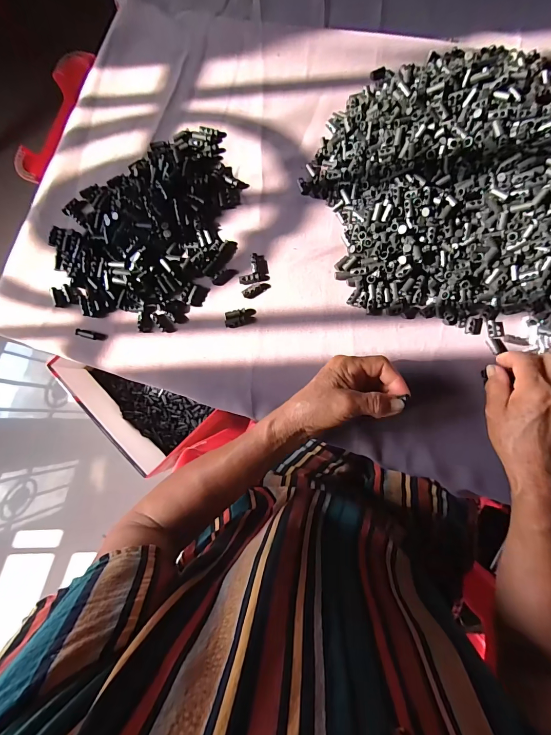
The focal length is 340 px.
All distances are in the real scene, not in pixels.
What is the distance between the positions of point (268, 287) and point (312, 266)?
0.057m

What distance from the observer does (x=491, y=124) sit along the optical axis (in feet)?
1.200

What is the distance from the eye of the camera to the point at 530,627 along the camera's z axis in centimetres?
31.3

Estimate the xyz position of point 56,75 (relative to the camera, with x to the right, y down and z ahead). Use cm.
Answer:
(-47.7, -63.7, 75.1)

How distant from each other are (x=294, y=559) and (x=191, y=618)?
0.093 metres

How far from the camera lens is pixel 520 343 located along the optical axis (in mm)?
379

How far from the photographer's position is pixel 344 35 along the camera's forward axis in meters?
0.424

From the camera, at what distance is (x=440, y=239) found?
0.384 metres

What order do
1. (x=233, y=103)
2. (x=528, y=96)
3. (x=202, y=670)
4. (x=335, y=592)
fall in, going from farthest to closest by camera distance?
(x=233, y=103)
(x=528, y=96)
(x=335, y=592)
(x=202, y=670)

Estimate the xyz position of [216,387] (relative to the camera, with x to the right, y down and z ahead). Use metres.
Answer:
(-0.068, 0.023, 0.394)

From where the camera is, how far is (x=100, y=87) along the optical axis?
45.1 cm

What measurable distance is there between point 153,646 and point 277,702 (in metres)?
0.076

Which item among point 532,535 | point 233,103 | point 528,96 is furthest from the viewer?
point 233,103

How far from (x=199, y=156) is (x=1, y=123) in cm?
106.2

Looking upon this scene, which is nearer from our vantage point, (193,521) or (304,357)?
(193,521)

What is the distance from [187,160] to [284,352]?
25.5 cm

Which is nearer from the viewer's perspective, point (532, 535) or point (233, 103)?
point (532, 535)

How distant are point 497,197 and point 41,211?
53.2cm

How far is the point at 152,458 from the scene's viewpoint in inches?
31.26

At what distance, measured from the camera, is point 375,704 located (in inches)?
7.25

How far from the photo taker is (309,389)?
32.5cm

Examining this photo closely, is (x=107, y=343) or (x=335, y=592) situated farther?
(x=107, y=343)

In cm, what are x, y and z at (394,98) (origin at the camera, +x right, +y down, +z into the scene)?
(13.3, -29.9, 38.3)
